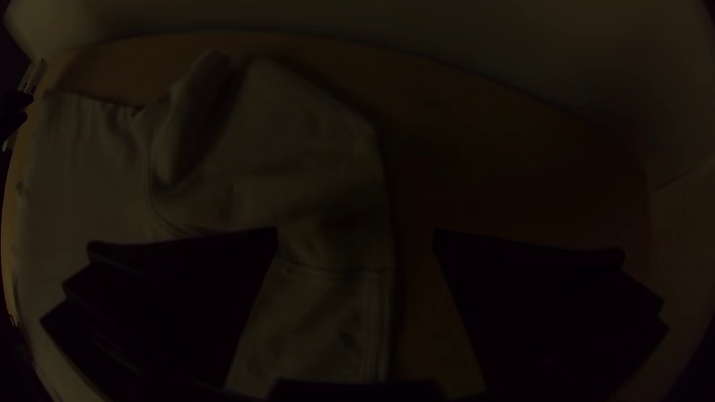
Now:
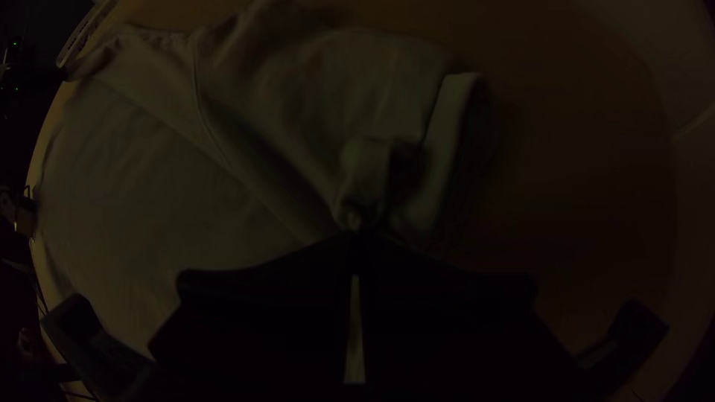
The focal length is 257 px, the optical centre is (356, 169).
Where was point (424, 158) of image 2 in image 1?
moved
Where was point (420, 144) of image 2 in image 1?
moved
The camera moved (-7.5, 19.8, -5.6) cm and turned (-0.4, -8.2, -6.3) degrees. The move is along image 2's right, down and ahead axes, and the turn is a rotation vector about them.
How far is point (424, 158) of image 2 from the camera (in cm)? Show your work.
Match in image 1: it moved, so can't triangulate
Depth ≈ 11.4 cm
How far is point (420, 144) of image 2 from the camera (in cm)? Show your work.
Match in image 1: it moved, so can't triangulate
Depth ≈ 11.6 cm
